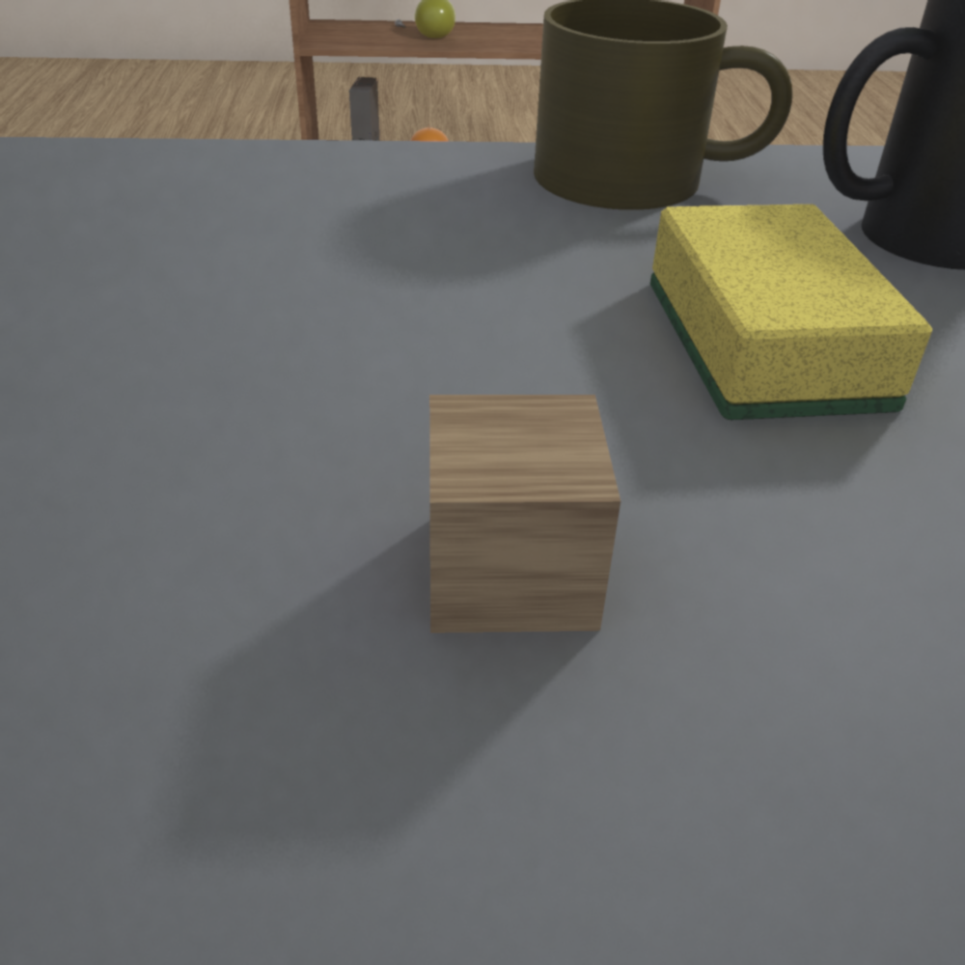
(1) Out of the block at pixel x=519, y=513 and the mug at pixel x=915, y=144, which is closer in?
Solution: The block is nearer the lens.
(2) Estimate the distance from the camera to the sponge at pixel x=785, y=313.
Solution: Depth: 31.6cm.
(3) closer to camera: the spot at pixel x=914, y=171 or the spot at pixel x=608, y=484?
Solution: Should be the spot at pixel x=608, y=484.
